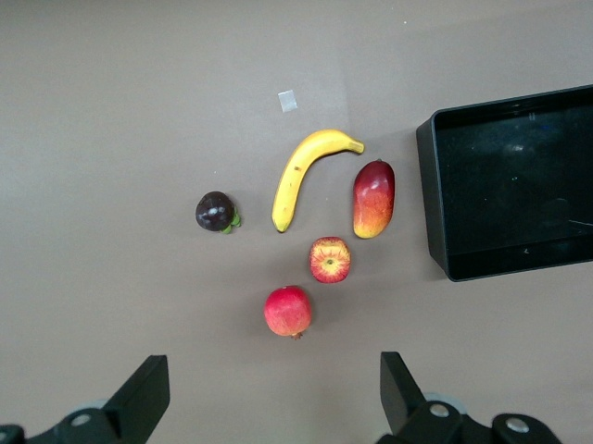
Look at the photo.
**Question:** Would a gripper entering from the right border of the photo reach the black open-top box at [507, 164] sooner than one entering from the left border?
A) no
B) yes
**Answer:** B

**Question:** If the robot grabbed at the view's centre and missed the black open-top box at [507, 164], which way should the next attempt move, right or left?
A) right
B) left
**Answer:** A

